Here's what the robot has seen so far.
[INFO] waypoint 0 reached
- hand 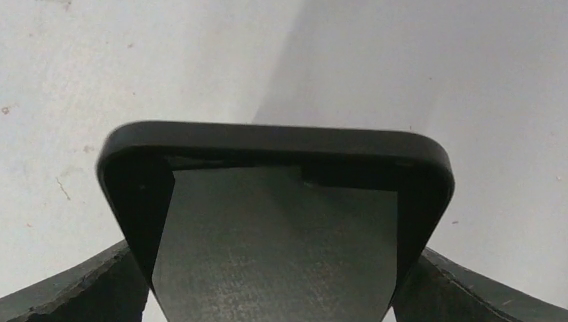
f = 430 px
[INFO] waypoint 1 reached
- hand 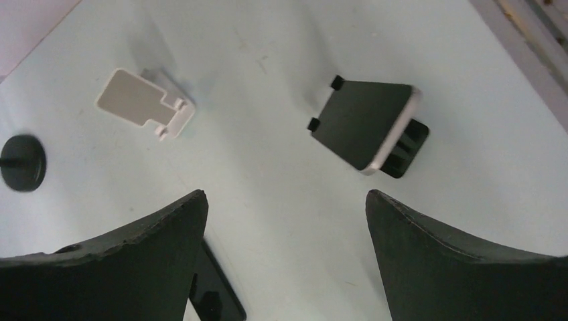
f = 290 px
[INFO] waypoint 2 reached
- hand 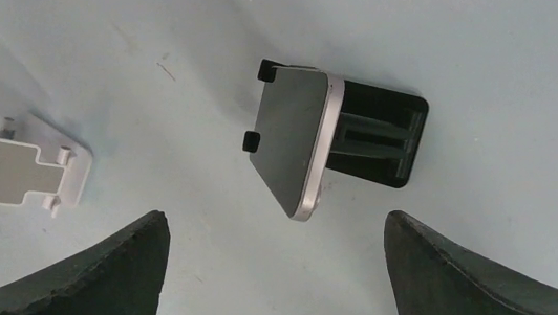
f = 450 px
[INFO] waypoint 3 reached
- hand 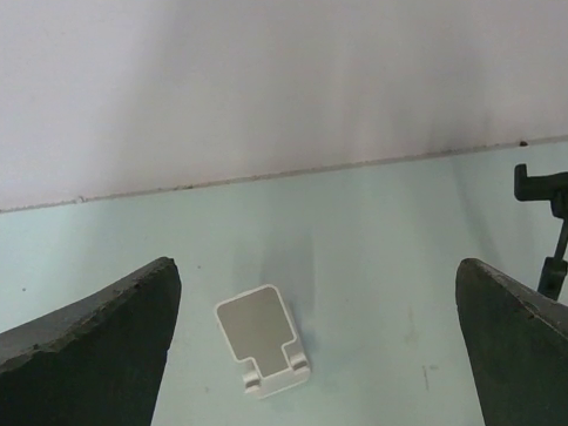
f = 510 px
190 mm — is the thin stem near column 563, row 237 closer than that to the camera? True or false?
false

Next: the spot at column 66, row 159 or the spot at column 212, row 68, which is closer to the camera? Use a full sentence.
In this photo, of the spot at column 66, row 159 and the spot at column 212, row 68, the one closer to the camera is the spot at column 212, row 68.

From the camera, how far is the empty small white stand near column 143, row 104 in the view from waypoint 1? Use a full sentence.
From the look of it, the empty small white stand near column 143, row 104 in the view from waypoint 1 is 385 mm from the camera.

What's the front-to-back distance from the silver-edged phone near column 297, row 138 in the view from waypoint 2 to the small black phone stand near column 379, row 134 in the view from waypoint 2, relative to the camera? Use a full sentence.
Subtracting the depth of the silver-edged phone near column 297, row 138 in the view from waypoint 2 from that of the small black phone stand near column 379, row 134 in the view from waypoint 2 gives 72 mm.

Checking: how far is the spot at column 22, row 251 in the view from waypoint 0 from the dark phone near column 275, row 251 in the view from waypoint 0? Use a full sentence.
distance from the spot at column 22, row 251 in the view from waypoint 0 to the dark phone near column 275, row 251 in the view from waypoint 0 is roughly 189 mm

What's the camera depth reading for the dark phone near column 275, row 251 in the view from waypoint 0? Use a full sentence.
The dark phone near column 275, row 251 in the view from waypoint 0 lies at roughly 103 mm from the camera.

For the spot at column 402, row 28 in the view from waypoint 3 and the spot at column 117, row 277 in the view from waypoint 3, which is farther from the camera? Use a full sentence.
Ranking the spot at column 402, row 28 in the view from waypoint 3 and the spot at column 117, row 277 in the view from waypoint 3 by depth, the farther comes out as the spot at column 117, row 277 in the view from waypoint 3.

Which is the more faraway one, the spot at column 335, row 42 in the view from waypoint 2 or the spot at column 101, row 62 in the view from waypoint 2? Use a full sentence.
Of the spot at column 335, row 42 in the view from waypoint 2 and the spot at column 101, row 62 in the view from waypoint 2, the one farther from the camera is the spot at column 101, row 62 in the view from waypoint 2.

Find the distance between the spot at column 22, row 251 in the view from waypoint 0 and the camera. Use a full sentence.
From the look of it, the spot at column 22, row 251 in the view from waypoint 0 is 225 mm from the camera.

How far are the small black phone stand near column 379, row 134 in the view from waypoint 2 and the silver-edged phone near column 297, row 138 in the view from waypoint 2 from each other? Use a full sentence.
The real-world distance between the small black phone stand near column 379, row 134 in the view from waypoint 2 and the silver-edged phone near column 297, row 138 in the view from waypoint 2 is approximately 92 mm.

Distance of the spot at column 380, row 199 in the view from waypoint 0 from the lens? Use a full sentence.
The depth of the spot at column 380, row 199 in the view from waypoint 0 is 86 mm.

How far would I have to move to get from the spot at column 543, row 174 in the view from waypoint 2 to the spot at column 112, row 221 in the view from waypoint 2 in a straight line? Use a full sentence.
Measured in 3D, the distance from the spot at column 543, row 174 in the view from waypoint 2 to the spot at column 112, row 221 in the view from waypoint 2 is 379 mm.

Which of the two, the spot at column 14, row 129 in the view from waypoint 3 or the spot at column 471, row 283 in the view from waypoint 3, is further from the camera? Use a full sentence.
Measured from the camera, the farther of the spot at column 14, row 129 in the view from waypoint 3 and the spot at column 471, row 283 in the view from waypoint 3 is the spot at column 14, row 129 in the view from waypoint 3.

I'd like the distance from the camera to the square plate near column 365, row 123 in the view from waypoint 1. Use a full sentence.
The depth at the square plate near column 365, row 123 in the view from waypoint 1 is 230 mm.

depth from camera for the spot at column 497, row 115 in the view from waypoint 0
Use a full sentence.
From where the picture was taken, the spot at column 497, row 115 in the view from waypoint 0 is about 244 mm away.

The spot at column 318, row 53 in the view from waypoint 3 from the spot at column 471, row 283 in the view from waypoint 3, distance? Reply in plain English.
Straight-line distance, the spot at column 318, row 53 in the view from waypoint 3 to the spot at column 471, row 283 in the view from waypoint 3: 517 mm.

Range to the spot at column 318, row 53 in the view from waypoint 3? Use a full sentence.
From the lens, the spot at column 318, row 53 in the view from waypoint 3 is about 605 mm away.

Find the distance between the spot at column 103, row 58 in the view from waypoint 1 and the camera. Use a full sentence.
Looking through the camera, the spot at column 103, row 58 in the view from waypoint 1 is about 498 mm away.

